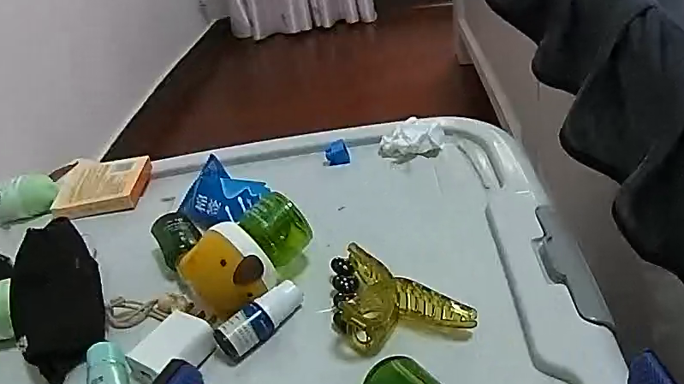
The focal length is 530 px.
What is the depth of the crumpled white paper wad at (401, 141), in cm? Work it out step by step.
Actual size ≈ 5.9 cm
Endpoints: (379, 145), (444, 134)
Size in pixels = √((444 − 379)² + (145 − 134)²) = 66 px
Depth = focal length × actual size / size in pixels = 530 × 5.9 / 66 = 47.4 cm
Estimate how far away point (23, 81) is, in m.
0.836
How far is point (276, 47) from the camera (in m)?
1.921
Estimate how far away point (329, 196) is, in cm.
43.7
